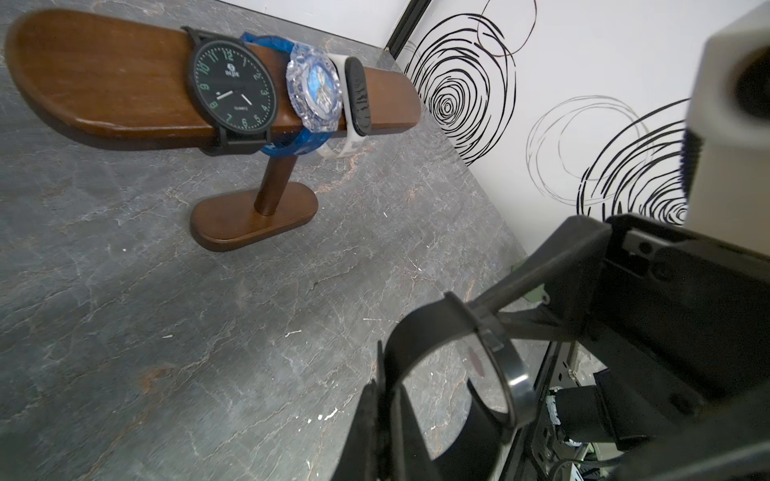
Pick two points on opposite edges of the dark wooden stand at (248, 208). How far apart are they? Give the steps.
Real size ~ 12.0 cm
Edge pixels: (192, 235), (302, 183)
Size in the image = sqrt((302 - 192)**2 + (235 - 183)**2) = 122 px
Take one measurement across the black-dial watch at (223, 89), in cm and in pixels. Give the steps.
Real size ~ 4.0 cm
Edge pixels: (188, 92), (273, 86)
Size in the image = sqrt((273 - 188)**2 + (92 - 86)**2) = 85 px
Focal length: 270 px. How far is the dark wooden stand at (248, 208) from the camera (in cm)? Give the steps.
Depth = focal length * real size / size in the image = 270 * 12.0 / 122 = 26.6 cm
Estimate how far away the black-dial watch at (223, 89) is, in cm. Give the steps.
Depth = focal length * real size / size in the image = 270 * 4.0 / 85 = 12.7 cm
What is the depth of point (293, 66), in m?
0.146
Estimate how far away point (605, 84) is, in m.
0.493
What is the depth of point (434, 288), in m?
0.382
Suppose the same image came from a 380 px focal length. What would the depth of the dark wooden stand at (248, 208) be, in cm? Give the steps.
Depth = focal length * real size / size in the image = 380 * 12.0 / 122 = 37.4 cm
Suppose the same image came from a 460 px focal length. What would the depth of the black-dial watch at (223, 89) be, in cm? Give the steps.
Depth = focal length * real size / size in the image = 460 * 4.0 / 85 = 21.6 cm
